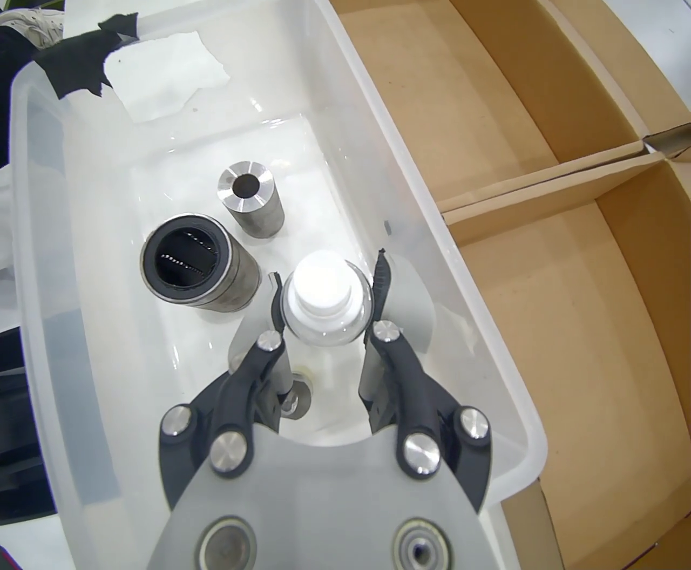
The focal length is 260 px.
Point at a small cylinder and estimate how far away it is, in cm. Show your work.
Position in the image: (248, 192)
Edge pixels: (232, 215), (274, 183)
Span in the image = √((274 − 232)² + (215 − 183)²) = 53 px
Physical span ≈ 3.5 cm
Depth = focal length × physical span / span in the image = 260 × 3.5 / 53 = 17.2 cm
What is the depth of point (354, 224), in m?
0.219
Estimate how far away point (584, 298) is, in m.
0.212
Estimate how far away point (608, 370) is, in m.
0.199
